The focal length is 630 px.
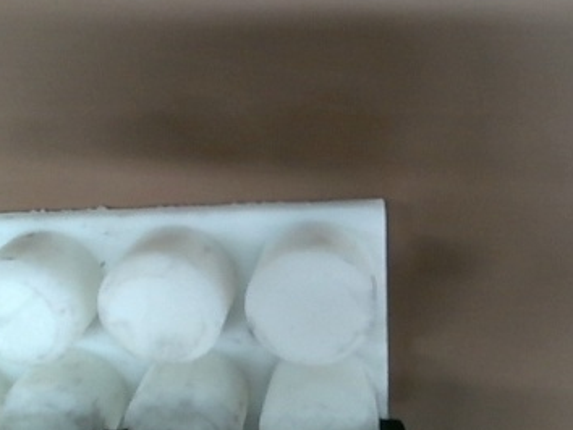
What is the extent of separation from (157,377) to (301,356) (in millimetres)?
35

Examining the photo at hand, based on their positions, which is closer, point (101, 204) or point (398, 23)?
point (398, 23)

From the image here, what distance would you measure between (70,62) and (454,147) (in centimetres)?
8.7

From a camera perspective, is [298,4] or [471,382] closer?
[298,4]

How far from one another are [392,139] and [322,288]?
0.127 ft

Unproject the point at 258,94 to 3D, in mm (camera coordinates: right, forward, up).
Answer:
(-6, 139, 27)

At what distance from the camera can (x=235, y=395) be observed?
141 millimetres

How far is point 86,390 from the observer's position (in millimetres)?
142

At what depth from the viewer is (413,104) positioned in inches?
5.36

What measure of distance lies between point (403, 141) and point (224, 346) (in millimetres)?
62

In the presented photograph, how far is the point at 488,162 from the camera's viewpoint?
0.14m

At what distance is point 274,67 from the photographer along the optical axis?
0.14m

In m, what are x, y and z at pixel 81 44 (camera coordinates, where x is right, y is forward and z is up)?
(-0.045, 0.138, 0.038)

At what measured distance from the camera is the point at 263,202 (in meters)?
0.15

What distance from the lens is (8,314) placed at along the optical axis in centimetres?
13.1

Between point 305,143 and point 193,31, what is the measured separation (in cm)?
3.4

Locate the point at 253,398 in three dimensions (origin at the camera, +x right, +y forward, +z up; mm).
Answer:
(-8, 149, -44)

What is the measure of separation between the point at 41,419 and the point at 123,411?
0.061ft

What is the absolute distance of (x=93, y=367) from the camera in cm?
14.6

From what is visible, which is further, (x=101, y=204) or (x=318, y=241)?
(x=101, y=204)

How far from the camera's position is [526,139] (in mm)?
136
